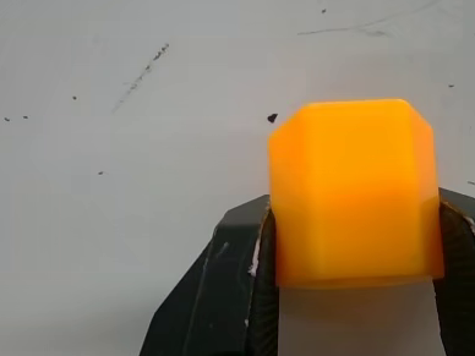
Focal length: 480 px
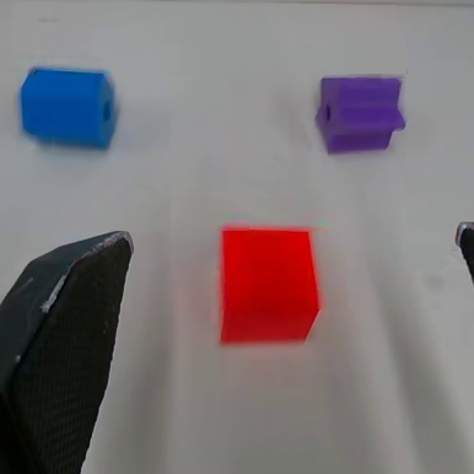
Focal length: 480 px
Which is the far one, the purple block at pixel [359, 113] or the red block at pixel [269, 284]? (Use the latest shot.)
The purple block sits farther back.

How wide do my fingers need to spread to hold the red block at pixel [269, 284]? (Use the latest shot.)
roughly 0.032 metres

